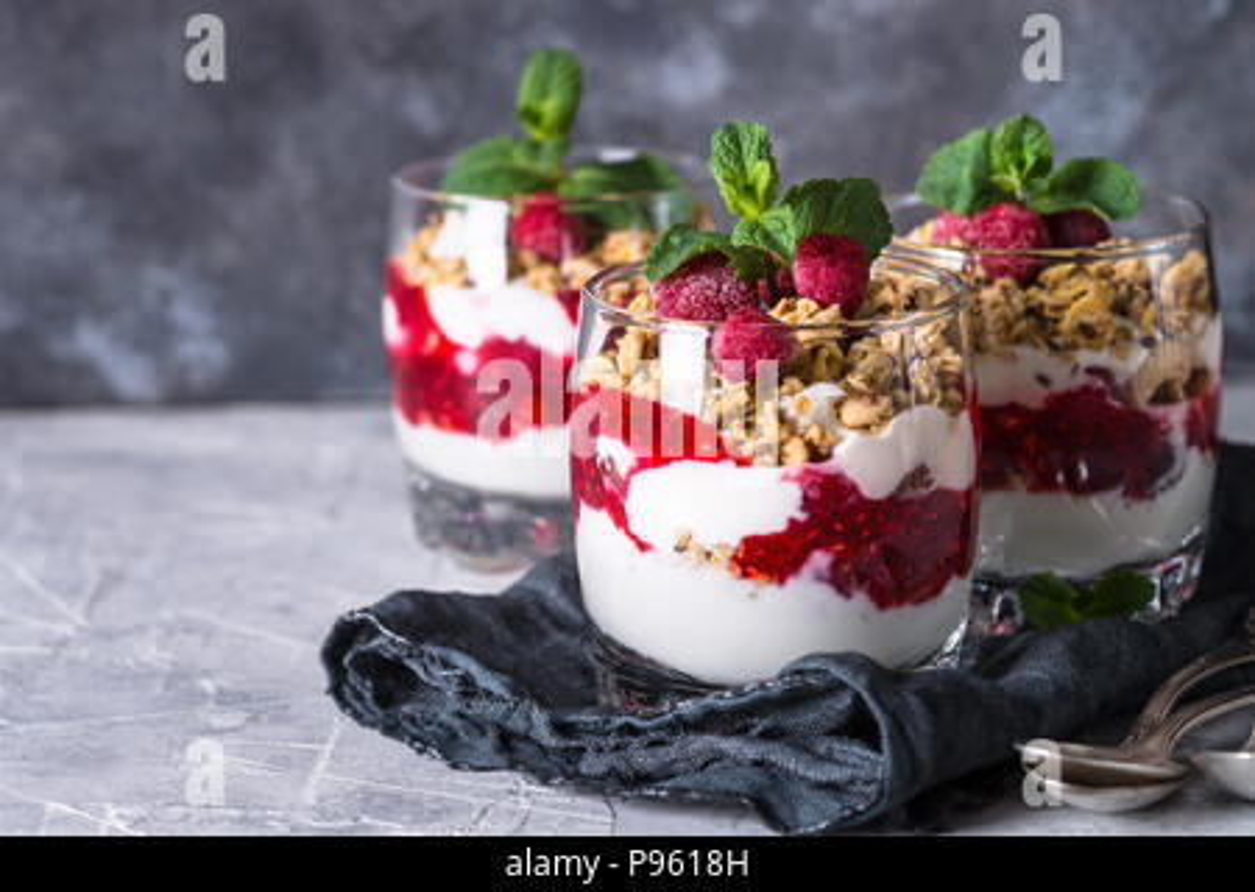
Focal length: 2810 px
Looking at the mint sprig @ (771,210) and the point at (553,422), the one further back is the point at (553,422).
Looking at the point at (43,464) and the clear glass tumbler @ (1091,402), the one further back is the point at (43,464).
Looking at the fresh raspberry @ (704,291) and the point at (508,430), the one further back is the point at (508,430).
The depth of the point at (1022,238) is 65 centimetres.
